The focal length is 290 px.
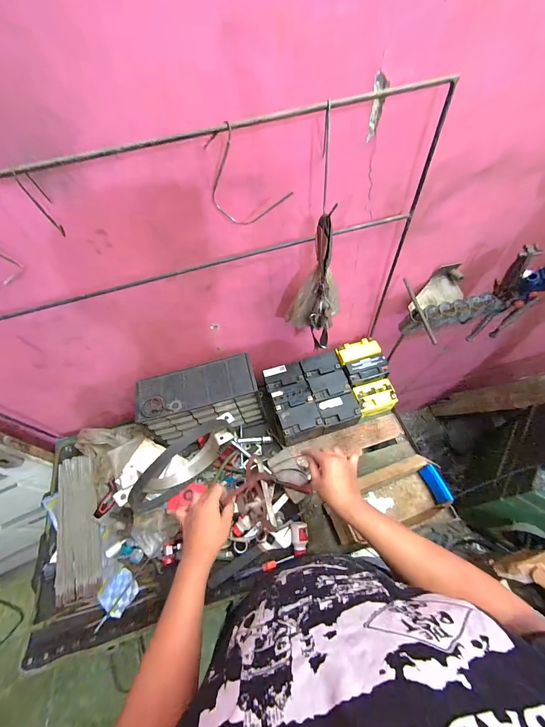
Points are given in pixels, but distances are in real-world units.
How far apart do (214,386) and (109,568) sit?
486 millimetres

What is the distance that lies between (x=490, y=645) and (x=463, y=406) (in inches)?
55.36

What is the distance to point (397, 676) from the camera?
0.20 metres

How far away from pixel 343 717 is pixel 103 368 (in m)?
0.76

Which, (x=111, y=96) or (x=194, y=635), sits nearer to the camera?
(x=111, y=96)

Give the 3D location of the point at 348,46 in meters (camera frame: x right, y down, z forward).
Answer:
(0.095, -0.398, 0.364)

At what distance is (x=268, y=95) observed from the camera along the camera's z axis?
1.253ft

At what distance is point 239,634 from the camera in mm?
316

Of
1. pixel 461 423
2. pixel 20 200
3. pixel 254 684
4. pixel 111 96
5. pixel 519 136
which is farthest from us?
pixel 461 423

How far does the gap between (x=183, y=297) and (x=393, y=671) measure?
25.14 inches

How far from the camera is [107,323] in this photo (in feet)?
2.06

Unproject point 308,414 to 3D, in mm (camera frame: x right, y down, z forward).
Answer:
(97, 137, 775)

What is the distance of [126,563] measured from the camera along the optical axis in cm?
67.9

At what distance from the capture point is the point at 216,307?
2.220 feet

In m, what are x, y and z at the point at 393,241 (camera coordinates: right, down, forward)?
(0.263, -0.264, 0.628)

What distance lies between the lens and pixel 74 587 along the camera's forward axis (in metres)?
0.66

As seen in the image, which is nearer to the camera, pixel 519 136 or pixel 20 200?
pixel 20 200

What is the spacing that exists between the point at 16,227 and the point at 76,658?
156.9 cm

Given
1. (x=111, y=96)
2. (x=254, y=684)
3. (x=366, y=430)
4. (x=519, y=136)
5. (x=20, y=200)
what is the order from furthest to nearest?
(x=366, y=430) → (x=519, y=136) → (x=20, y=200) → (x=111, y=96) → (x=254, y=684)

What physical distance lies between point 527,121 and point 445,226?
0.19 metres

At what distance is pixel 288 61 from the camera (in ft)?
1.20

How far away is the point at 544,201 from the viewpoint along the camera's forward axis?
65.0 centimetres

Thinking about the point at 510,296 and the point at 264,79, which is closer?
the point at 264,79
